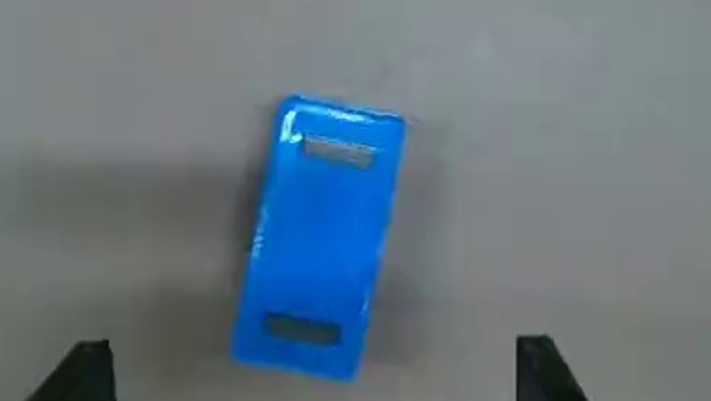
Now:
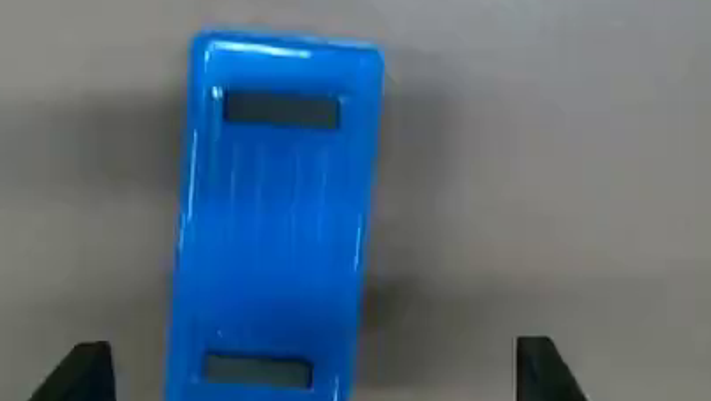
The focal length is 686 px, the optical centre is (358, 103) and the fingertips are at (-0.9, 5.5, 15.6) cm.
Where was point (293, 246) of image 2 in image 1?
[334, 247]
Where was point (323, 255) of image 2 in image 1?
[354, 255]
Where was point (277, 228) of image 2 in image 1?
[325, 234]
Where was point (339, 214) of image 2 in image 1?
[367, 229]
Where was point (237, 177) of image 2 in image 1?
[302, 197]
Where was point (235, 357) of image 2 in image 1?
[286, 319]
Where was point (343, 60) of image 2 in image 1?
[382, 124]
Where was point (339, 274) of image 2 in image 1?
[364, 269]
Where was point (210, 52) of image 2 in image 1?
[294, 110]
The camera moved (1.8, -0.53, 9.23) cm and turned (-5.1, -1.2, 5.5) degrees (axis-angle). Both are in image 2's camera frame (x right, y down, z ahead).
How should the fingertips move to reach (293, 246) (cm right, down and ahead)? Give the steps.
Same point in image 1: (334, 247)
Lens distortion: small
Corrected for the turn = (334, 247) rotated by (5.1, 1.2, -5.5) degrees = (359, 185)
Shift in x = 359 - 293 = 66 px
Pixels from centre = 359 - 358 = 1 px
Depth = (focal length * move right - pixels from centre * move ahead) / shift = (686 * 1.8 - 1 * 9.23) / 66 = (1234.8 - 9.23) / 66 = 1225.57 / 66 = 18.6 cm
Right of the camera = (x - centre x) * depth / focal length = (293 - 358) * 18.6 / 686 = -1.8 cm
Down from the camera = (y - centre y) * depth / focal length = (246 - 103) * 18.6 / 686 = 3.9 cm
Offset = (right, down, depth) - fingertips = (-1.8, 3.9, 18.6) - (-0.9, 5.5, 15.6) = (-0.9, -1.6, 3.0) cm
Between the fingers? no
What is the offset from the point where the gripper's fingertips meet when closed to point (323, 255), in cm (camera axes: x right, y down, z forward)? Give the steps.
Same point in image 1: (354, 255)
Lens distortion: small
Corrected for the turn = (354, 255) rotated by (5.1, 1.2, -5.5) degrees = (380, 191)
Shift in y = 191 - 255 = -64 px
Pixels from centre = 191 - 103 = 88 px
Depth = (focal length * move down - pixels from centre * move ahead) / shift = (686 * (-0.53) - 88 * 9.23) / (-64) = (-363.58 - 812.24) / (-64) = -1175.82 / (-64) = 18.4 cm
Right of the camera = (x - centre x) * depth / focal length = (323 - 358) * 18.4 / 686 = -0.9 cm
Down from the camera = (y - centre y) * depth / focal length = (255 - 103) * 18.4 / 686 = 4.1 cm
Offset = (right, down, depth) - fingertips = (-0.9, 4.1, 18.4) - (-0.9, 5.5, 15.6) = (0.0, -1.4, 2.8) cm
Between the fingers? no
